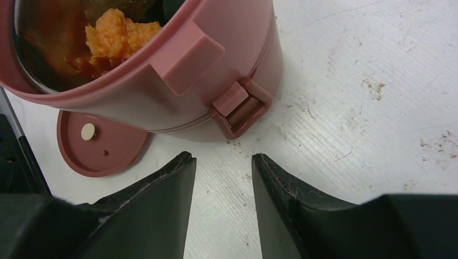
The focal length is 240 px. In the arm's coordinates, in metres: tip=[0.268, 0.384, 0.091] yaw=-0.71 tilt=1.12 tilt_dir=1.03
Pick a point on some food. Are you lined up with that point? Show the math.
Food: at (118, 37)
Going straight down, the gripper lands at: (251, 165)
Offset right in the picture ≈ -0.035 m
Offset up in the picture ≈ 0.057 m
Picture right, in the arm's axes = (cos(yaw), sin(yaw)) = (cos(-0.71), sin(-0.71)) = (0.758, -0.652)
Picture up, in the arm's axes = (-sin(yaw), cos(yaw)) = (0.652, 0.758)
Move = offset right · picture right + offset up · picture up = -0.035 · (0.758, -0.652) + 0.057 · (0.652, 0.758) = (0.011, 0.066) m
Target = tip + move = (0.268, 0.384) + (0.011, 0.066) = (0.279, 0.450) m
Distance to move = √(0.011² + 0.066²) = 0.067 m
Lined up (within 0.02 m)? 0.067 ≥ 0.02, so no
